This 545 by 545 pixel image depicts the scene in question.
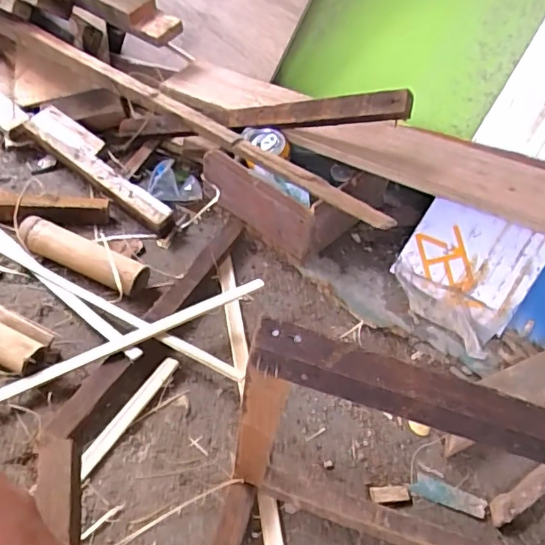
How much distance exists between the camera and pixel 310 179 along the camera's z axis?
2.192ft

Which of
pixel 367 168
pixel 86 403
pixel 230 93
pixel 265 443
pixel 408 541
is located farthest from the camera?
pixel 230 93

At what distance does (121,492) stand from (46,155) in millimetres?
575

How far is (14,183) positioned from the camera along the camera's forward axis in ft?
2.75

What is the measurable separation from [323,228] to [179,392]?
11.98 inches

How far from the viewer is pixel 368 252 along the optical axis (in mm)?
829

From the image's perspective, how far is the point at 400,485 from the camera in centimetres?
58.3

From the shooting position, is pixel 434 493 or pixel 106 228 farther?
pixel 106 228

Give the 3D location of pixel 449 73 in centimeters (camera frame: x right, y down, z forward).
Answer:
(27.9, -31.4, 83.4)

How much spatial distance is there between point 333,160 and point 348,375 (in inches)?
19.59

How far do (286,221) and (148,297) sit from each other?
218 millimetres

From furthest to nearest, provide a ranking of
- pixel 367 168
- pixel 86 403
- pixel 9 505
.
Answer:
pixel 367 168 → pixel 86 403 → pixel 9 505

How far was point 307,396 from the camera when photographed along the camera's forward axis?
63.4 cm

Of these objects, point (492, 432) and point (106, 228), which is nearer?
point (492, 432)

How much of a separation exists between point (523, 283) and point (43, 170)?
0.76 m

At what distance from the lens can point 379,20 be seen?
879mm

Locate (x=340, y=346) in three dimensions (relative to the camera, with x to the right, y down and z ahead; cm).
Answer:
(4.1, 4.5, 32.1)

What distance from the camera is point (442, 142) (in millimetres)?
734

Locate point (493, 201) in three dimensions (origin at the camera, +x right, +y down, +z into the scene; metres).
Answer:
(0.271, -0.087, 0.651)

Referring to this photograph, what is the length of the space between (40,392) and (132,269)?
0.19 meters

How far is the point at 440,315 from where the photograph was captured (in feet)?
2.49

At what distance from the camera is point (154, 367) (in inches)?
24.79

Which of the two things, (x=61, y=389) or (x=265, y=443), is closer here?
(x=265, y=443)
